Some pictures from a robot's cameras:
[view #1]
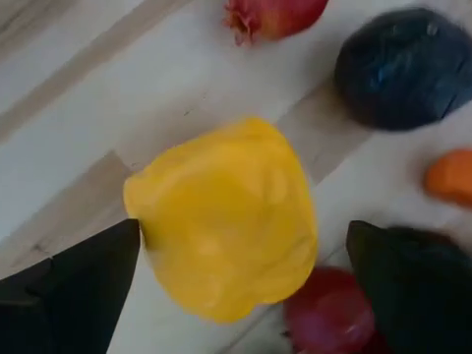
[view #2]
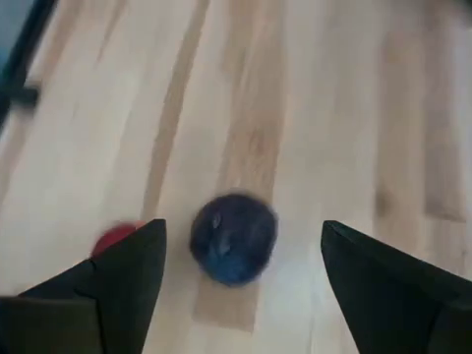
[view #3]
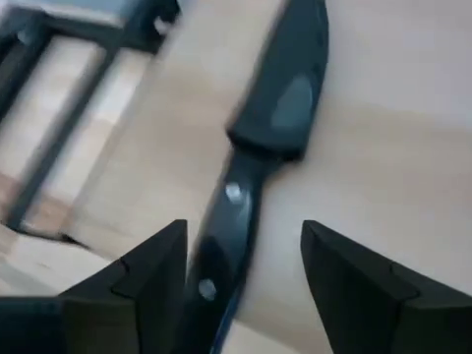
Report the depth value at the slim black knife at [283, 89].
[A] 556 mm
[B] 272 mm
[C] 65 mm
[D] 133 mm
D
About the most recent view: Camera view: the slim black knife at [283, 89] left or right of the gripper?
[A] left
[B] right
B
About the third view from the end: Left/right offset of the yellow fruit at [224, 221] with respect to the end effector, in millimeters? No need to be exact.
left by 7 mm
